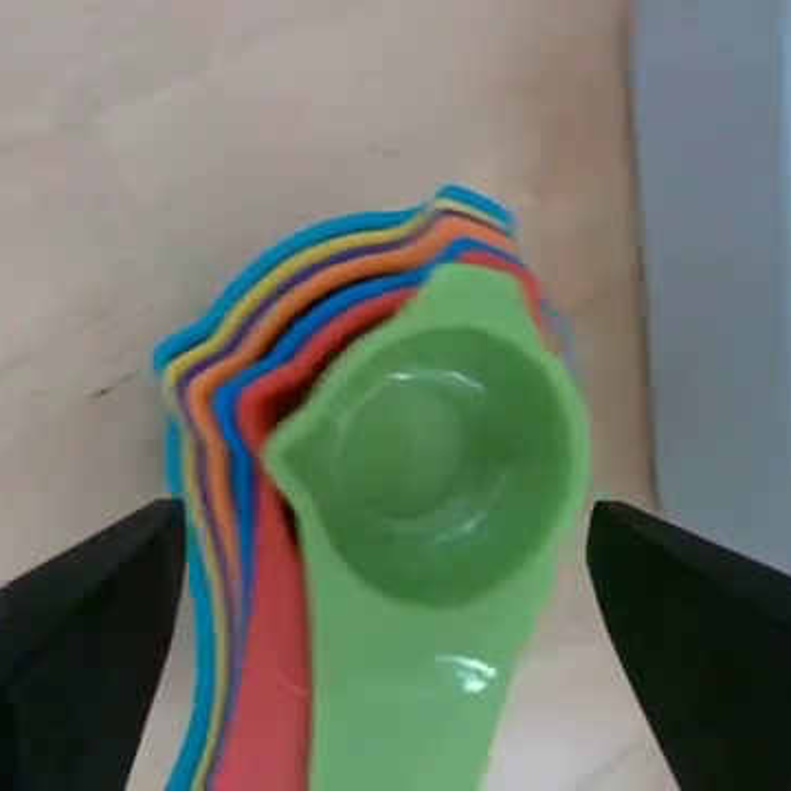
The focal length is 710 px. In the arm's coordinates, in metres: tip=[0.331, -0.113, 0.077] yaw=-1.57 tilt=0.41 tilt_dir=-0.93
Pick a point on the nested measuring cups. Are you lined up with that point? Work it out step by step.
Nested measuring cups: at (376, 475)
Spot straight below the gripper: (353, 508)
Gap right in the picture ≈ 0.006 m
Gap up in the picture ≈ 0.004 m
Picture right, in the arm's axes = (cos(yaw), sin(yaw)) = (cos(-1.57), sin(-1.57)) = (0.001, -1.000)
Picture up, in the arm's axes = (-sin(yaw), cos(yaw)) = (1.000, 0.001)
Move = gap right × picture right + gap up × picture up = 0.006 × (0.001, -1.000) + 0.004 × (1.000, 0.001) = (0.004, -0.006) m
Target = tip + move = (0.331, -0.113) + (0.004, -0.006) = (0.335, -0.119) m
Distance to move = √(0.004² + (-0.006)²) = 0.007 m
Lined up (within 0.02 m)? 0.007 < 0.02, so yes
